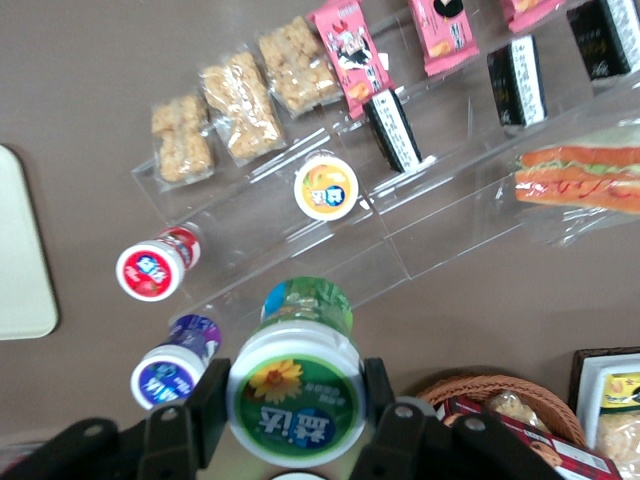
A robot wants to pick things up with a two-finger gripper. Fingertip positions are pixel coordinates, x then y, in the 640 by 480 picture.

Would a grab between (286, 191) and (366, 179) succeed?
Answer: Yes

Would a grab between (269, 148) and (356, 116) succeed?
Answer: No

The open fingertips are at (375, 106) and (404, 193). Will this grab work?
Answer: No

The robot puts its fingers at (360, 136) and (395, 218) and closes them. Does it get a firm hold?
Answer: No

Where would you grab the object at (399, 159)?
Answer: [[365, 145], [413, 121]]

